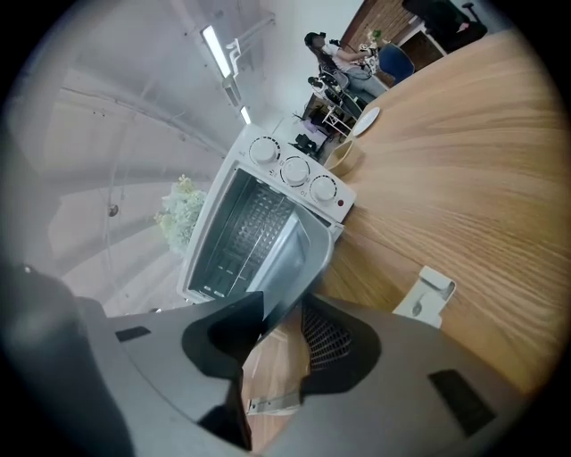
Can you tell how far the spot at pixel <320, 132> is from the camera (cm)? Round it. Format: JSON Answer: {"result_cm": 412}
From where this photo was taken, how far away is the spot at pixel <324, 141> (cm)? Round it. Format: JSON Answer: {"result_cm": 424}
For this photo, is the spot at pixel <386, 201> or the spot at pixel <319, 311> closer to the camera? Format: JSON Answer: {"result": "spot at pixel <319, 311>"}
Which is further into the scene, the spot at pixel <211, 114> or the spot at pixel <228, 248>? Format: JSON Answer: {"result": "spot at pixel <211, 114>"}
